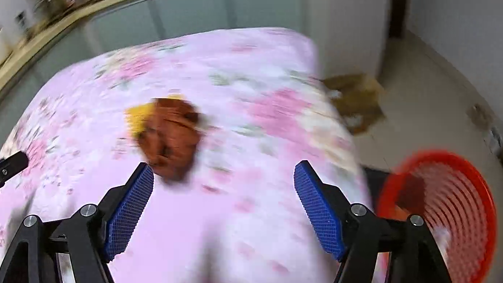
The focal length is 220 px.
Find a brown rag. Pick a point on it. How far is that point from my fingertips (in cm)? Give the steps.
Where the fingertips would meet: pixel (225, 170), depth: about 12.9 cm
Brown rag: pixel (168, 141), depth: about 20.9 cm
Ahead = object depth - fingertip depth = 20.9 - 12.9 = 8.0 cm
Right of the fingertips: about -5.4 cm
Down from the fingertips: about -0.5 cm
Distance = sqrt(ahead^2 + right^2 + down^2) = sqrt(8.0^2 + (-5.4)^2 + (-0.5)^2) = 9.7 cm
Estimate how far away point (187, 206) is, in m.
0.197
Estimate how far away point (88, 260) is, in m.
0.046
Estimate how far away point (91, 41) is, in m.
1.057
